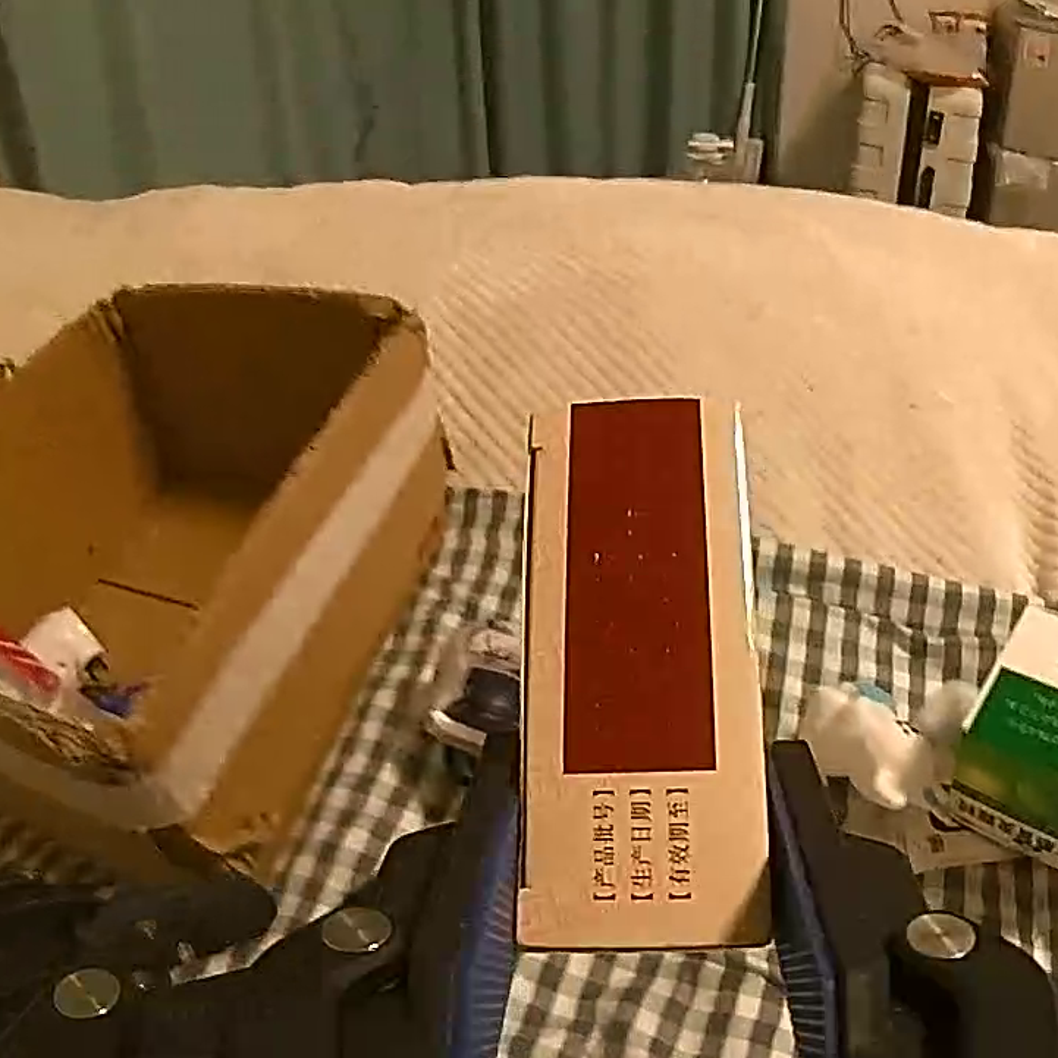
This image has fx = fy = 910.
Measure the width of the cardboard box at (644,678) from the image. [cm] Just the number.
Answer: 2.8
